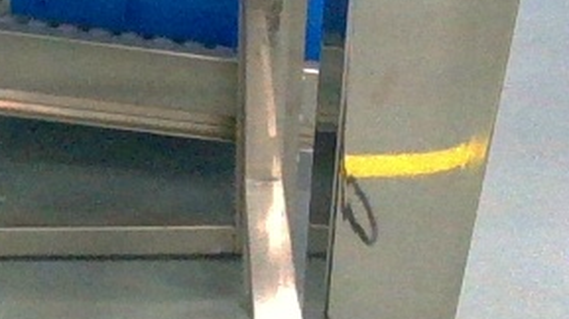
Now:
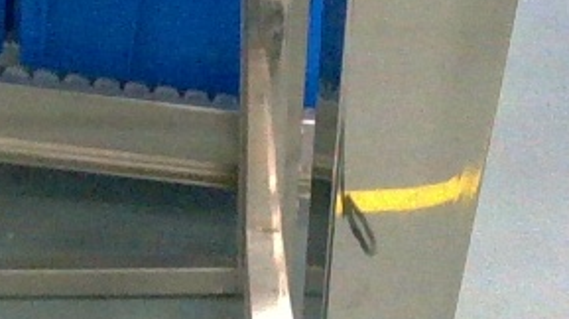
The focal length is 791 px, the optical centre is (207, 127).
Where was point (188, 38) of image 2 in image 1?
out of view
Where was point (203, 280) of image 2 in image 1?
[201, 239]
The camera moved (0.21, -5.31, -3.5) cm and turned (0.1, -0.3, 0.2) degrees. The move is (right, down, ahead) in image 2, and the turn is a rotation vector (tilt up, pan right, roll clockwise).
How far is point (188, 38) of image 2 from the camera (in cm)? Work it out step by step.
Same point in image 1: out of view, so can't triangulate
Estimated depth ~ 90.6 cm
